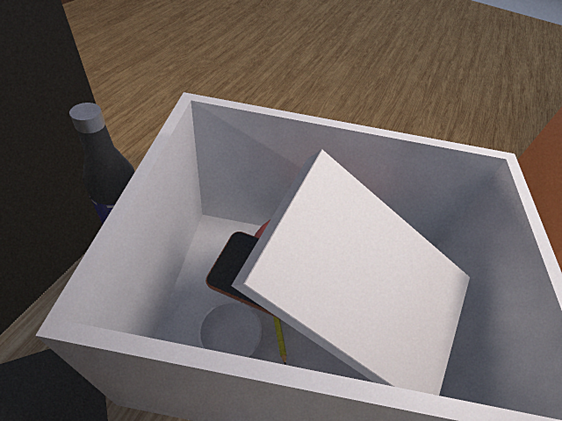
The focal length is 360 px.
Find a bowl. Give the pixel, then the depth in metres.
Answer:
[230, 329], 0.471 metres

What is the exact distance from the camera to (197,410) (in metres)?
0.353

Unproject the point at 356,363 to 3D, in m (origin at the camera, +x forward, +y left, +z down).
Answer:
(0.319, -0.067, 0.136)

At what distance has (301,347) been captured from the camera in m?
0.470

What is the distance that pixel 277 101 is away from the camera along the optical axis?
7.518 feet

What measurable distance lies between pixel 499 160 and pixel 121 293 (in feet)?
1.419

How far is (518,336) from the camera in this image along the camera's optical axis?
1.115ft

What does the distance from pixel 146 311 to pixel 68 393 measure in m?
0.124

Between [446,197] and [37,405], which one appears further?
[446,197]

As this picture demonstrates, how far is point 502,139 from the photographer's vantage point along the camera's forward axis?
229.1 cm

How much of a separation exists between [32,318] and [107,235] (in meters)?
0.269

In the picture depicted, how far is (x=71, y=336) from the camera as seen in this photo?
0.242 metres

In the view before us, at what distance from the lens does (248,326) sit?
1.557ft

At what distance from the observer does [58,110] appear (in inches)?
30.26

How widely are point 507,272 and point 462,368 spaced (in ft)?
0.437

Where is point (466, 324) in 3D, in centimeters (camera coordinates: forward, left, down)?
(43.2, -22.3, 13.8)

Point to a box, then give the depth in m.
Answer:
(356, 279), 0.331 m

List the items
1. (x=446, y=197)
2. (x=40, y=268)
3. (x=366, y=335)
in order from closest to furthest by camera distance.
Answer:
1. (x=366, y=335)
2. (x=446, y=197)
3. (x=40, y=268)

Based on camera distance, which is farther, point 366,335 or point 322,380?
point 366,335
